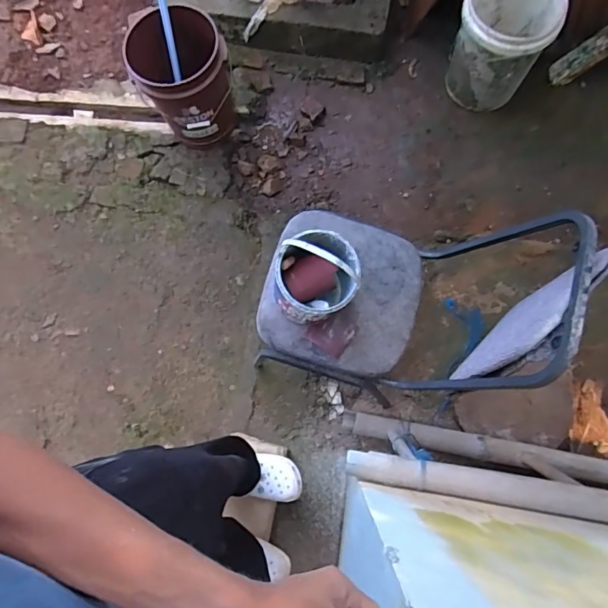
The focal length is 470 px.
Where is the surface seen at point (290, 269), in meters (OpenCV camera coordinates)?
(-0.032, -0.078, 1.064)

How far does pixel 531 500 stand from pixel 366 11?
167.6cm

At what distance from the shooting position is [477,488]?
3.422ft

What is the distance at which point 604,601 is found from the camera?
505mm

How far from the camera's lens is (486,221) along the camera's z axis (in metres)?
1.661

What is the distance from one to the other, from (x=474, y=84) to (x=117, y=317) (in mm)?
1498

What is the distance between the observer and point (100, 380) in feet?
5.307

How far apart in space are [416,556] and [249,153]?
1.554 metres

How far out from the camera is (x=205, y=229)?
5.580 feet

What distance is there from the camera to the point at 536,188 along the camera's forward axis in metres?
1.685

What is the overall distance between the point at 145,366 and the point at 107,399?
0.564ft

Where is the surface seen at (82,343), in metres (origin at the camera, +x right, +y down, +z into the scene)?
(-0.782, 0.140, 1.646)

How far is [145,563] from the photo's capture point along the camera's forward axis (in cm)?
32.1

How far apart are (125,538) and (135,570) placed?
22mm

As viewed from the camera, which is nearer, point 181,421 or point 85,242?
point 181,421

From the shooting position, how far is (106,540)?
1.049 ft

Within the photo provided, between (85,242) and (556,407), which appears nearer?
(556,407)

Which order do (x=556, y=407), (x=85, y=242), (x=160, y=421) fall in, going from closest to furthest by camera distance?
(x=556, y=407), (x=160, y=421), (x=85, y=242)

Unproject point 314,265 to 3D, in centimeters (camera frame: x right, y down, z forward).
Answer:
(2.4, -8.7, 106.4)

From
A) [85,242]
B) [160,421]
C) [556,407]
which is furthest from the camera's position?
[85,242]

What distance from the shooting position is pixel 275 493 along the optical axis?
1268 millimetres

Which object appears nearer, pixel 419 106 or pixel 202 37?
pixel 202 37

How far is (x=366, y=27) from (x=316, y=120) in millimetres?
358
